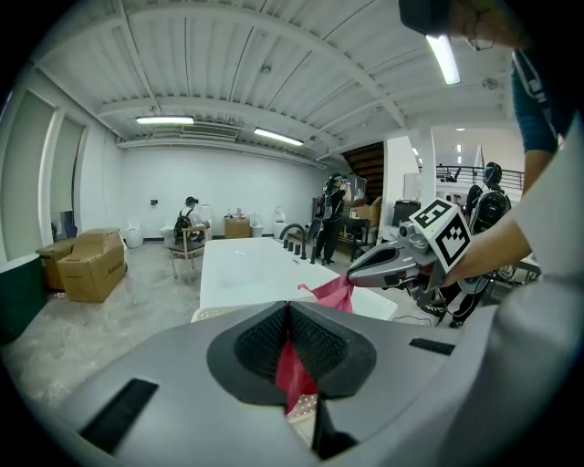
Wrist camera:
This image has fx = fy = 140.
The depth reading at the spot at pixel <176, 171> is 2.65 metres.
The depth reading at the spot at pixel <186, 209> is 2.19 metres.
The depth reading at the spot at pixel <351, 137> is 2.62 metres.
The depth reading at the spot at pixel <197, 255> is 2.24 metres.
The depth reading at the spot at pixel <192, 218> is 2.20 metres.
